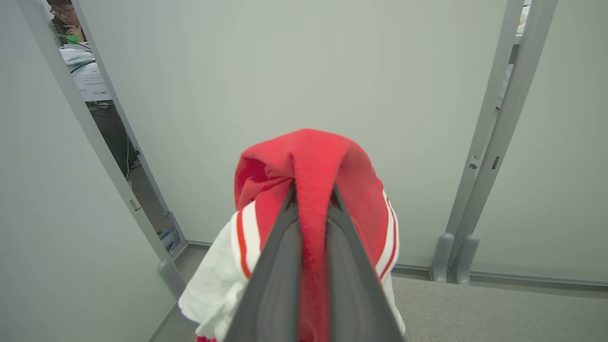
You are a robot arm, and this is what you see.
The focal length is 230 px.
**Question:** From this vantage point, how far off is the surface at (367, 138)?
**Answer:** 57.4 cm

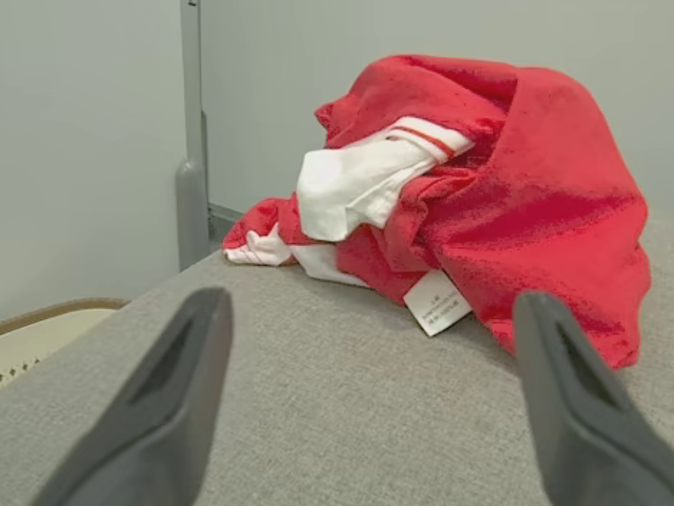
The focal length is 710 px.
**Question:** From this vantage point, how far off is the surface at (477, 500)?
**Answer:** 26.4 cm

